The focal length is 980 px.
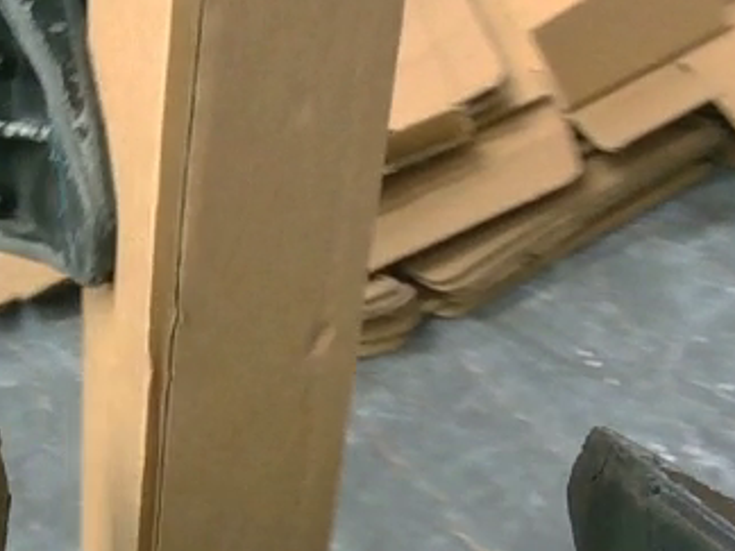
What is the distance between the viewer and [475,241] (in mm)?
477

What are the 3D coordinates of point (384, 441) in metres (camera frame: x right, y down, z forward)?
(0.007, 0.073, 0.430)

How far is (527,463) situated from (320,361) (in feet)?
0.965

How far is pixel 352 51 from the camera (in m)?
0.114

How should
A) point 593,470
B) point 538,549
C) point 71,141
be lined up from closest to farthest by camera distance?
point 593,470, point 71,141, point 538,549

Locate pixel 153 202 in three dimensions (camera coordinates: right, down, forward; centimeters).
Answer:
(-2.6, -0.9, 11.5)

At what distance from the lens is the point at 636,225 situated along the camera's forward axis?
0.497 m

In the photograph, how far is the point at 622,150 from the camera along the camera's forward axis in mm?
489

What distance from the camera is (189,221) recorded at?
0.113 meters

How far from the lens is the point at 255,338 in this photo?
0.119 meters

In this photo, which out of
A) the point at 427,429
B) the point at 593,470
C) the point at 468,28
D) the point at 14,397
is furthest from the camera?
the point at 468,28

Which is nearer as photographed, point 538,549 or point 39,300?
point 538,549

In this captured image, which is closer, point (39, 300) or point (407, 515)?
point (407, 515)

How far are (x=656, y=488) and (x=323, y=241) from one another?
4.9 centimetres

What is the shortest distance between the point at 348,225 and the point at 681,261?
0.379m

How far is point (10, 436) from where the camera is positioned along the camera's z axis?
1.646ft

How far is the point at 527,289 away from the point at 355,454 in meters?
0.122

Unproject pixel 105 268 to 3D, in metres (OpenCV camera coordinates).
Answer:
(-0.044, -0.001, 0.160)

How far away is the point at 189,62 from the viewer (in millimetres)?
110

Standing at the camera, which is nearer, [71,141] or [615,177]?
[71,141]

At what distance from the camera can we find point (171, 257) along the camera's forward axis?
0.115 m

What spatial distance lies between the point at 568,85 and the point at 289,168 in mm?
413

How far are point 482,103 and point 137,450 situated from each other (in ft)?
1.399
